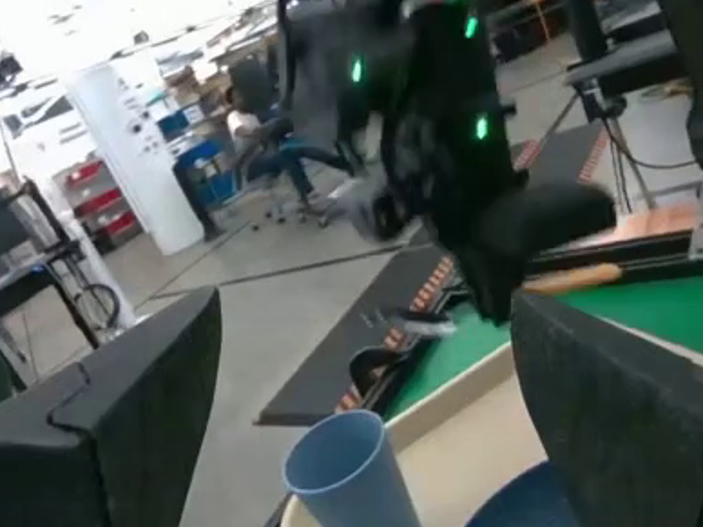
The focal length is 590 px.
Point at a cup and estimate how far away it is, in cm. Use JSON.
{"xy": [374, 493], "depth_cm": 42.5}
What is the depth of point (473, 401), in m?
0.609
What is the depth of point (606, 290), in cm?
69.7
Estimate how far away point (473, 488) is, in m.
0.502
